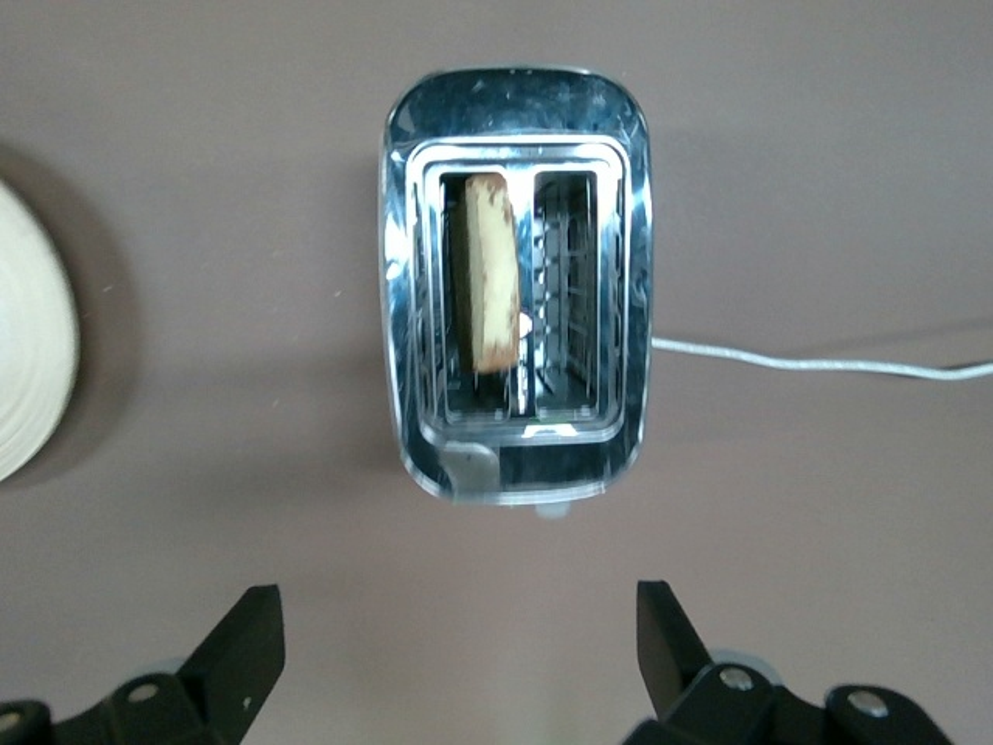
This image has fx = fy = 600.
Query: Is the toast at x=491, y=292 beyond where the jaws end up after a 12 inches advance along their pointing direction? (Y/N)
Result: N.
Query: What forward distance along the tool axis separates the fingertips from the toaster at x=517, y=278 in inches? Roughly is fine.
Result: About 6 inches.
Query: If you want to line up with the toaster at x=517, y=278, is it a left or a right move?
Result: Right.
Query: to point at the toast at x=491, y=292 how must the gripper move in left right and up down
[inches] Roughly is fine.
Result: 0 inches right, 3 inches up.
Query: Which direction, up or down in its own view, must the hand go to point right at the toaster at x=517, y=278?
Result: Up.
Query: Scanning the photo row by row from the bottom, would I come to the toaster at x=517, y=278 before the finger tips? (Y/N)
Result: N.
